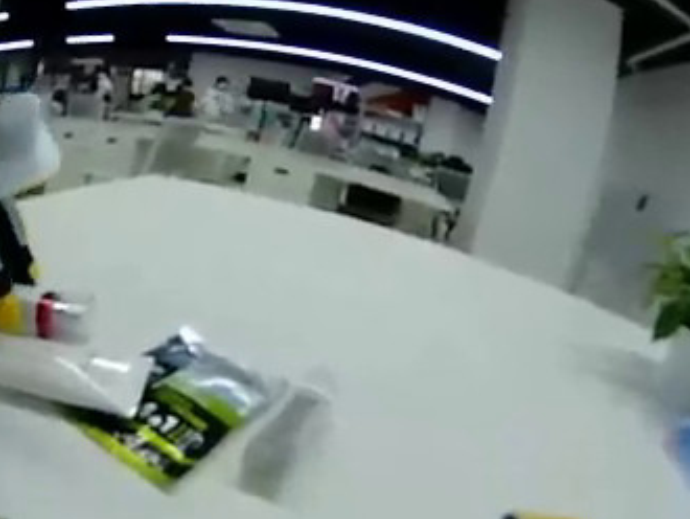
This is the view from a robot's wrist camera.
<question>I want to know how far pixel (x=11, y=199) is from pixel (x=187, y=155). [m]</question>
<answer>2.01 metres</answer>
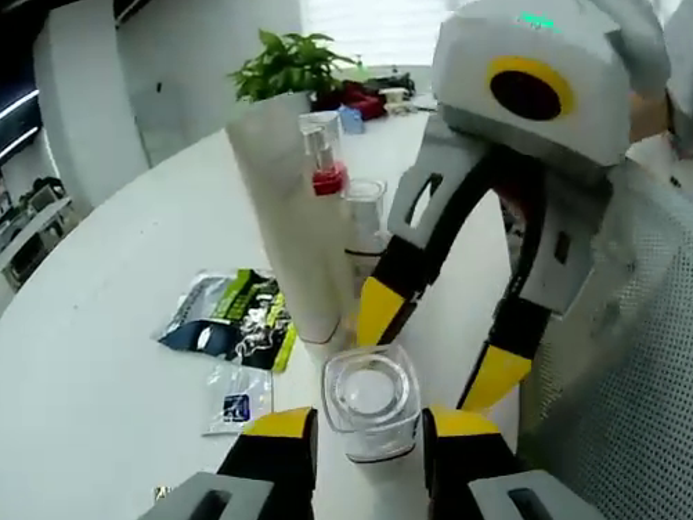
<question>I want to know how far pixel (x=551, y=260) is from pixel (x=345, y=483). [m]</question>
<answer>0.17 metres</answer>
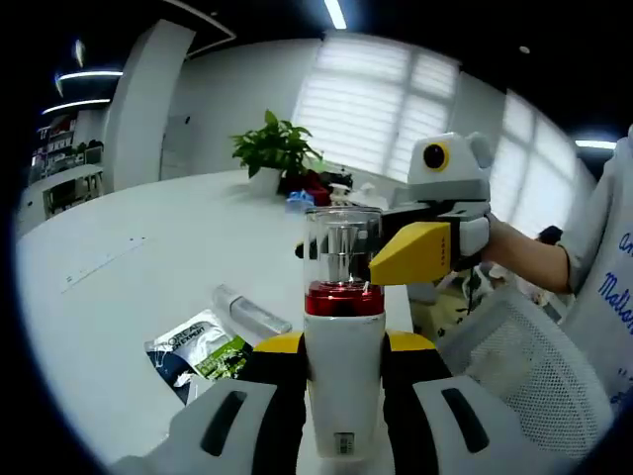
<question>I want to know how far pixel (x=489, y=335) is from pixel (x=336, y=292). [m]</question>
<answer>0.22 metres</answer>
